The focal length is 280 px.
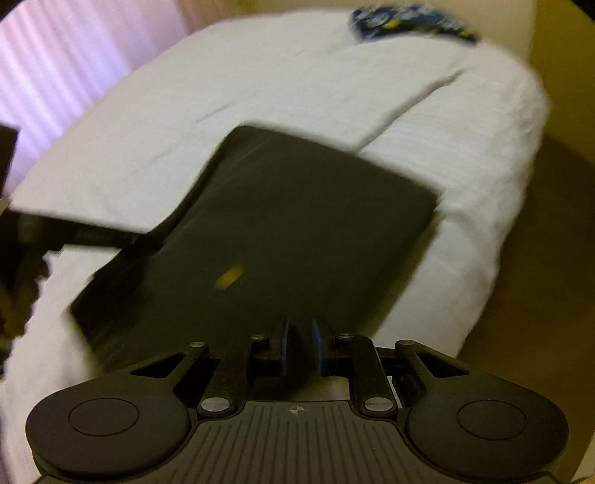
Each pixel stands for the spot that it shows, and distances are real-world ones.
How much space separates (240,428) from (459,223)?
0.773 feet

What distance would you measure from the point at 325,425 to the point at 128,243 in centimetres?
23.4

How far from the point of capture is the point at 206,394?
63mm

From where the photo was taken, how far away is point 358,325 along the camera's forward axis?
0.179 m

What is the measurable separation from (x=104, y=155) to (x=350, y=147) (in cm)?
55.9

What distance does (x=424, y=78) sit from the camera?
356 mm

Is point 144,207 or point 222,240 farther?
point 144,207

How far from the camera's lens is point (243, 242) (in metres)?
0.216

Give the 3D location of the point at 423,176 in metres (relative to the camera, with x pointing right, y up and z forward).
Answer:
(0.125, 0.083, 0.243)

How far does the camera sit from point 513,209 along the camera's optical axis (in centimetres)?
24.6

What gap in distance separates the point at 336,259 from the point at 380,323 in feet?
0.184

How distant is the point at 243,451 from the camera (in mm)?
44

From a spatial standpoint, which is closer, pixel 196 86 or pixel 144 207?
pixel 144 207

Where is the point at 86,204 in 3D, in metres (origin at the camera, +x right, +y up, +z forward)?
(-0.410, 0.112, 0.422)

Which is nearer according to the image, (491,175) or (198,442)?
(198,442)

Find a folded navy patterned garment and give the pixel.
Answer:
[409,22]

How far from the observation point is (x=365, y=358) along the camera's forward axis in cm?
8.3

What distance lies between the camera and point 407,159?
0.260m
